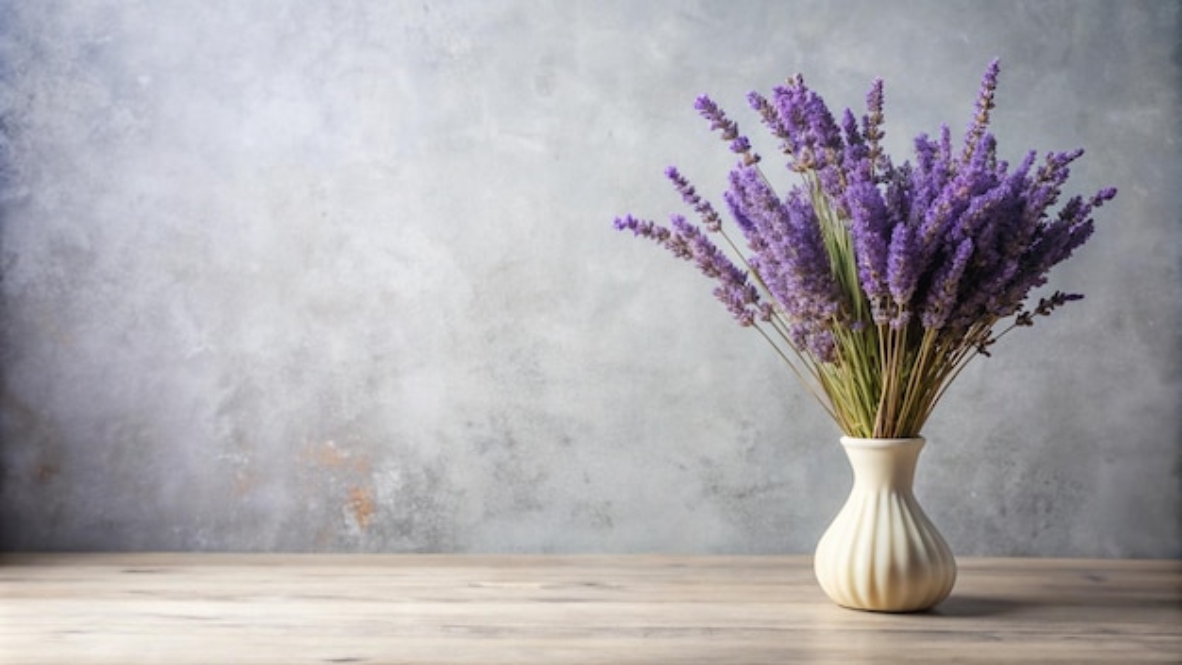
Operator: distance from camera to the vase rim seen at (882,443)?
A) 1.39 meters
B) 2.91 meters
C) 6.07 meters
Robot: A
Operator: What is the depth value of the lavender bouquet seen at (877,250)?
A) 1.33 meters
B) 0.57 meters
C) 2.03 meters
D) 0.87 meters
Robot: A
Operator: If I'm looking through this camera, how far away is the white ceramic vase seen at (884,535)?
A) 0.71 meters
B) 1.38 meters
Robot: B
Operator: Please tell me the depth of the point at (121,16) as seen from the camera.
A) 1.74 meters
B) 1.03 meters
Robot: A
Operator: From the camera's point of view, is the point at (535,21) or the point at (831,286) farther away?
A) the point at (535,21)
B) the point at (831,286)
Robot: A
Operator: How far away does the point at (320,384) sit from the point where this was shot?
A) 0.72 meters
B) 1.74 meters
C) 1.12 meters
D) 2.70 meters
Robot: B
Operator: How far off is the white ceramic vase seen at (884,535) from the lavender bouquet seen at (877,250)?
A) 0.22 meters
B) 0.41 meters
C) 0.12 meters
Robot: A
